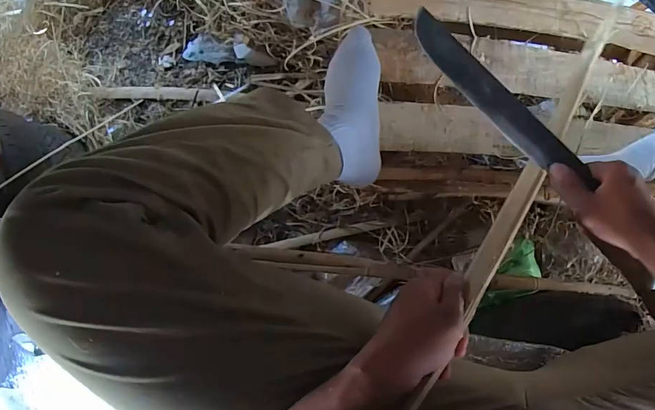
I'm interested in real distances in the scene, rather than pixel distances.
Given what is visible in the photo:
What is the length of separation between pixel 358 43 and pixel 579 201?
1.374ft

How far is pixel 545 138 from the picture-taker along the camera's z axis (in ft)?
1.40

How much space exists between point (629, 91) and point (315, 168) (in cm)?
57.4

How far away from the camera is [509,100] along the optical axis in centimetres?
43.4

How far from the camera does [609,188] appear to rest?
37.7 centimetres

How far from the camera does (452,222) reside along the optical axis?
1.00m

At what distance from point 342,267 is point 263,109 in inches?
14.55

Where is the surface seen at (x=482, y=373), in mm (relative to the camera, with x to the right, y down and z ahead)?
(156, 174, 407)

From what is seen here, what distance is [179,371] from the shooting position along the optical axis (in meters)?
0.32

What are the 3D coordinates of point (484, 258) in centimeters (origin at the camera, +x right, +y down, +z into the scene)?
(14.7, 5.0, 39.1)

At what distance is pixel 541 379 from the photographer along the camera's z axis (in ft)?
1.29

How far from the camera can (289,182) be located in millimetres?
533

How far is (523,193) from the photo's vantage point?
1.402ft

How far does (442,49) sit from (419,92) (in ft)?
1.23

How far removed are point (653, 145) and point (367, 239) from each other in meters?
0.64

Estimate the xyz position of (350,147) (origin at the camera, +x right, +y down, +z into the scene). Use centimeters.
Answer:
(3.0, -8.0, 60.6)

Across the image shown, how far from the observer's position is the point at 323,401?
30.6cm
